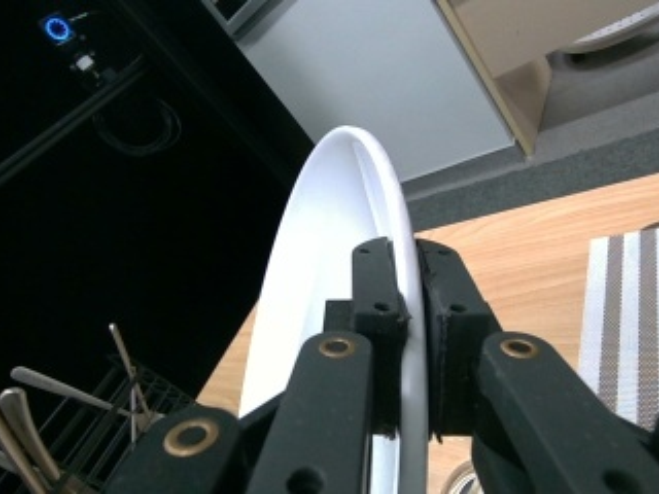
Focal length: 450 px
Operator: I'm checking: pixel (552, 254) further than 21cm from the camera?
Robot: Yes.
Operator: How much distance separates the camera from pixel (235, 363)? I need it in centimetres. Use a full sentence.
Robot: From the viewpoint of this photo, pixel (235, 363) is 62.7cm away.
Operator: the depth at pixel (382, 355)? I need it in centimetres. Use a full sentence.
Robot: The camera sees pixel (382, 355) at a depth of 7.8cm.
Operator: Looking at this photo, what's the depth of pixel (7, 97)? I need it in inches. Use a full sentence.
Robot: The camera is separated from pixel (7, 97) by 50.6in.
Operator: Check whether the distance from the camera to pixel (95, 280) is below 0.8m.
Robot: No.
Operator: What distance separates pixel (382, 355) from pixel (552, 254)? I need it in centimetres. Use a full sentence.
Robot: In the real scene, pixel (382, 355) and pixel (552, 254) are separated by 35.7cm, point to point.
